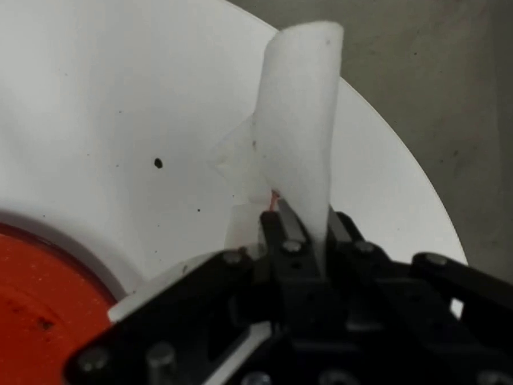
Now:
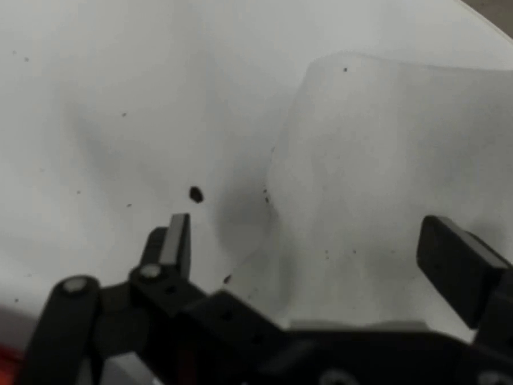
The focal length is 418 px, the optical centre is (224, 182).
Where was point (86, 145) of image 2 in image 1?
[95, 127]
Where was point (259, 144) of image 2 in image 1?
[198, 137]
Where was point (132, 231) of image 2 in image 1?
[118, 181]
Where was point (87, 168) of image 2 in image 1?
[94, 141]
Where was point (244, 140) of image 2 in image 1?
[190, 133]
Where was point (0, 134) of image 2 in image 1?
[45, 116]
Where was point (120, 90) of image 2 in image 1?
[119, 97]
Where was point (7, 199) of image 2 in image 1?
[45, 155]
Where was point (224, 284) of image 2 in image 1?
[170, 218]
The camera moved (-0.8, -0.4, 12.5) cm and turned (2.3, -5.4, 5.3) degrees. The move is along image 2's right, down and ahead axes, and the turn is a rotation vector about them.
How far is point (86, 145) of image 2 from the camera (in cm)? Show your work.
In image 1: (95, 127)
Lens distortion: small
With the camera's turn undone = (95, 127) rotated by (-2.3, 5.4, -5.3) degrees = (134, 155)
Disparity in x = 134 - 86 = 48 px
Pixels from centre = 134 - 224 = -90 px
Depth = (focal length × move right - pixels from centre × move ahead) / disparity = (418 × (-0.8) - (-90) × 12.5) / 48 = (-334.4 - (-1125)) / 48 = 790.6 / 48 = 16.5 cm
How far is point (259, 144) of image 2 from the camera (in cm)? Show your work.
In image 1: (198, 137)
Lens distortion: small
With the camera's turn undone = (198, 137) rotated by (-2.3, 5.4, -5.3) degrees = (234, 155)
Disparity in x = 234 - 259 = -25 px
Pixels from centre = 234 - 224 = 10 px
Depth = (focal length × move right - pixels from centre × move ahead) / disparity = (418 × (-0.8) - 10 × 12.5) / (-25) = (-334.4 - 125) / (-25) = -459.4 / (-25) = 18.4 cm
